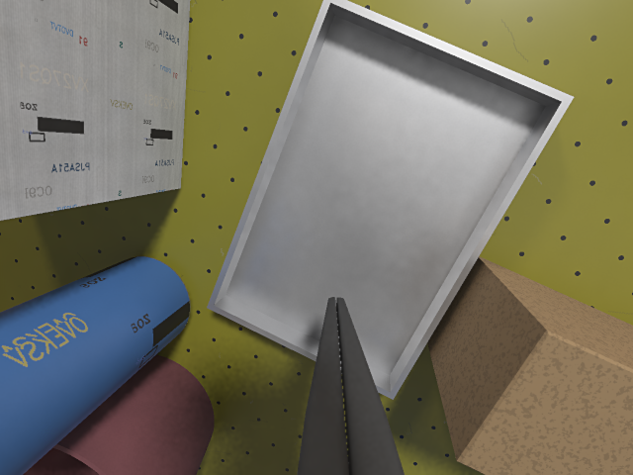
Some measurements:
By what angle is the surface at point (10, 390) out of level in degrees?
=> approx. 90°
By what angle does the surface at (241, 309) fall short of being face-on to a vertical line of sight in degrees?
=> approx. 89°
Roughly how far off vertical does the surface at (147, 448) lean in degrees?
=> approx. 3°
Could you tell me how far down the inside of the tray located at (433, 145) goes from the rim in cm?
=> approx. 1.5 cm
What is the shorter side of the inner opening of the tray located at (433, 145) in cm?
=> approx. 10.1 cm
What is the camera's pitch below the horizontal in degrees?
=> approx. 74°
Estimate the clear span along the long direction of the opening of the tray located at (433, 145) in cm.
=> approx. 15.0 cm
